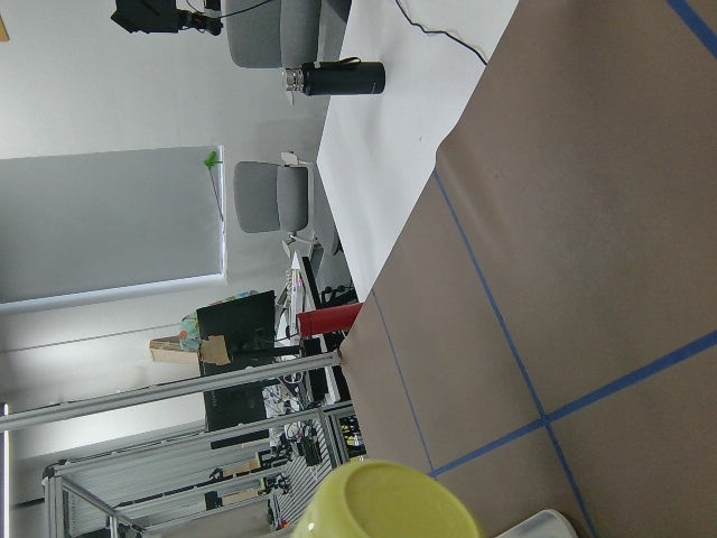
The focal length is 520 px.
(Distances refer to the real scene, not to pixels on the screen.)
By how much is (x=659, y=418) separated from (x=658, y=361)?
5.5cm

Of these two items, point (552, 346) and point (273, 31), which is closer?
point (552, 346)

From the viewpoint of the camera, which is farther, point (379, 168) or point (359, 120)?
point (359, 120)

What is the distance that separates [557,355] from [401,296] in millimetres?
430

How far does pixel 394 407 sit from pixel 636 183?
30.42 inches

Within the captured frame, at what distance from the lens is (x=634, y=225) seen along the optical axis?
471mm

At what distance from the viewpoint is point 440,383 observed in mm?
894

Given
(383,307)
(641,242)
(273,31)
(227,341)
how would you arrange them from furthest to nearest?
1. (273,31)
2. (227,341)
3. (383,307)
4. (641,242)

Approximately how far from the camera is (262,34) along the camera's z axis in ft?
7.928

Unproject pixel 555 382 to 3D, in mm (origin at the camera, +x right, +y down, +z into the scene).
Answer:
(229, 135, 608)

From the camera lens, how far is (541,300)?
23.97 inches

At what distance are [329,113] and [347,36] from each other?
26.9 centimetres

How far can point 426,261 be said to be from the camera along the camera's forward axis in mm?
879

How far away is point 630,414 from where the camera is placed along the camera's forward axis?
0.507 m

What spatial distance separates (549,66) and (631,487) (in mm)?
438

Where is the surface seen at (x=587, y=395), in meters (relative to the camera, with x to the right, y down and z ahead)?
(0.246, 0.138, 0.560)

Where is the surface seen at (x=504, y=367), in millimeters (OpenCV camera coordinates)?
(196, 135, 702)

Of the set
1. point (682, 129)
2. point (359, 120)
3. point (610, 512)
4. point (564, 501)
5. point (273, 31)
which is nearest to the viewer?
point (682, 129)

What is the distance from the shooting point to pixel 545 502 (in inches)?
25.96

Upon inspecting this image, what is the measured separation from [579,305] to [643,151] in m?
0.174

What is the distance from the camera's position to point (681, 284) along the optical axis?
0.435m

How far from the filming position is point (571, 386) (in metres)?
0.581

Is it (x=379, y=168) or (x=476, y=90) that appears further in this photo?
(x=379, y=168)
